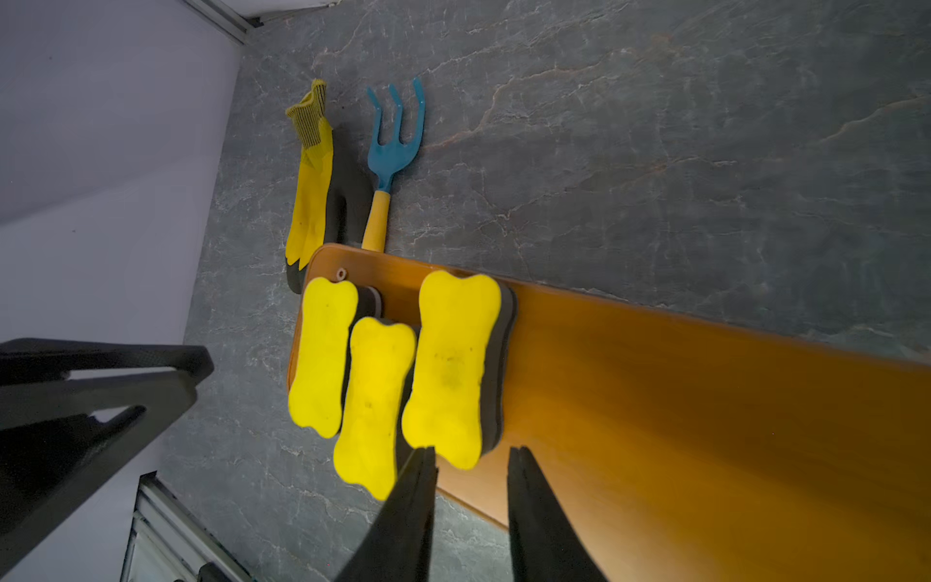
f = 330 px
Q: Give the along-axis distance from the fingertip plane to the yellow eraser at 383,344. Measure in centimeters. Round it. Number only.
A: 6
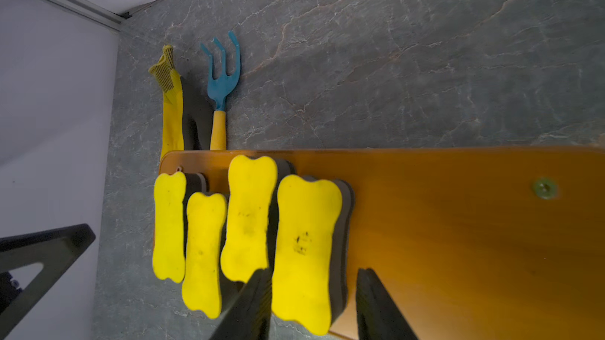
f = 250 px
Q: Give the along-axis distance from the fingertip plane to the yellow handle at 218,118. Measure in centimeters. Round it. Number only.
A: 29
